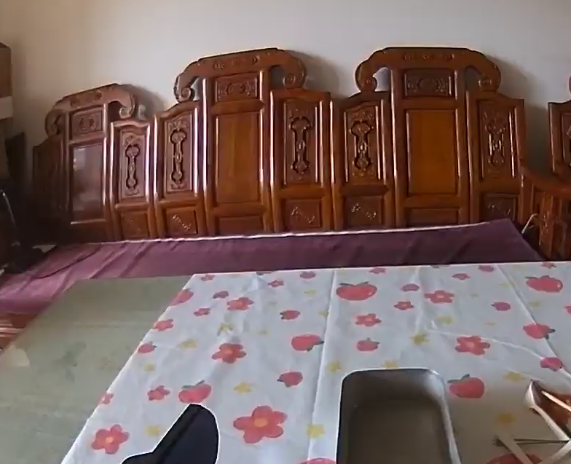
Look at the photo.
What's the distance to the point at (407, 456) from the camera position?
The point at (407, 456) has a depth from the camera of 44cm.
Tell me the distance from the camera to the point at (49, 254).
The estimated depth of the point at (49, 254) from the camera is 173cm.
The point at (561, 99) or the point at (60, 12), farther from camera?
As for the point at (561, 99) and the point at (60, 12), the farther away is the point at (60, 12).
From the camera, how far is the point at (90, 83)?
The point at (90, 83) has a depth from the camera of 179cm.
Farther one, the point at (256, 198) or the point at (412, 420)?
Depth comparison of the point at (256, 198) and the point at (412, 420): the farther is the point at (256, 198).
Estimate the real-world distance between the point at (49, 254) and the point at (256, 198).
Measured in 3D, the distance from the point at (49, 254) to the point at (256, 198) is 94cm.
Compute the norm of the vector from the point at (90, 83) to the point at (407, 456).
The point at (407, 456) lies at a distance from the point at (90, 83) of about 192cm.
